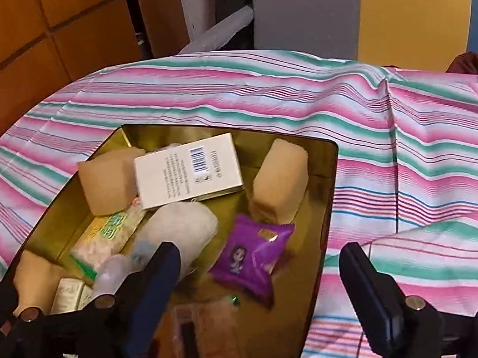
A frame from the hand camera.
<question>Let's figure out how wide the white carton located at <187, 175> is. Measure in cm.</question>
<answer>Best guess: 5.1 cm.</answer>
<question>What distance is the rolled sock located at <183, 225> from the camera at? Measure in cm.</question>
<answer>About 22.7 cm.</answer>
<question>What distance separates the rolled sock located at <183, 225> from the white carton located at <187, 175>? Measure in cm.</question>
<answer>~4.8 cm</answer>
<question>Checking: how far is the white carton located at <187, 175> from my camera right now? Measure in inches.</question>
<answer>9.8 in from the camera.</answer>
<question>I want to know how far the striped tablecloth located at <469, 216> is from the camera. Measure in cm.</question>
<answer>The striped tablecloth located at <469, 216> sits about 22.1 cm away.</answer>
